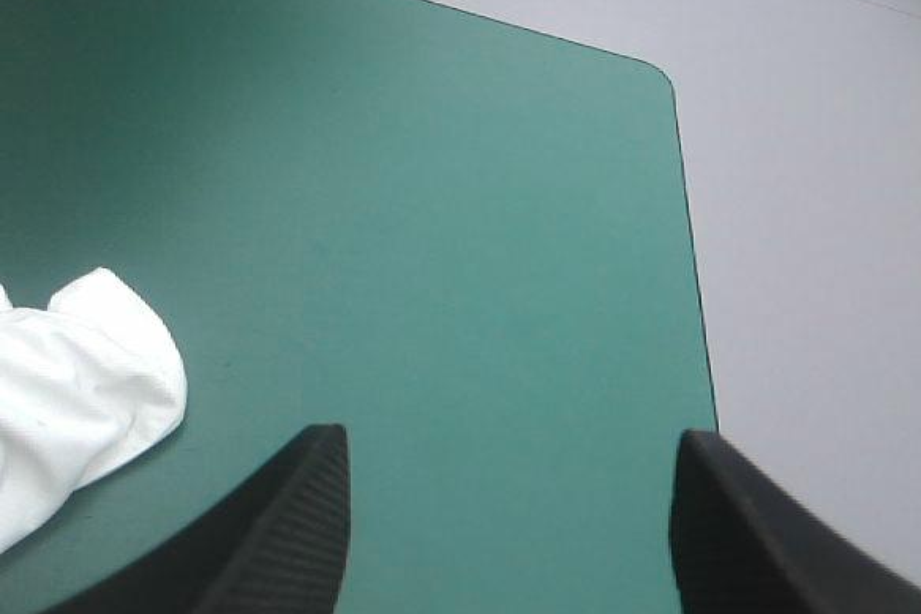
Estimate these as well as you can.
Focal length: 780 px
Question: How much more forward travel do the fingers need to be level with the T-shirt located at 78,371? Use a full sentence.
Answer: The along-axis distance from the fingertips to the T-shirt located at 78,371 works out to 27.7 centimeters.

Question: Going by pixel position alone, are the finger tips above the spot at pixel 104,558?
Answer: Yes.

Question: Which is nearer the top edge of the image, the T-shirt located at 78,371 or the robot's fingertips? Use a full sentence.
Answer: The T-shirt located at 78,371 is closer to the top edge than the robot's fingertips.

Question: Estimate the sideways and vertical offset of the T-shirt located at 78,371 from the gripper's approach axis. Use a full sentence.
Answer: To center the T-shirt located at 78,371 on the tool axis, the gripper moves 23.3 centimeters left and 12.6 centimeters down.

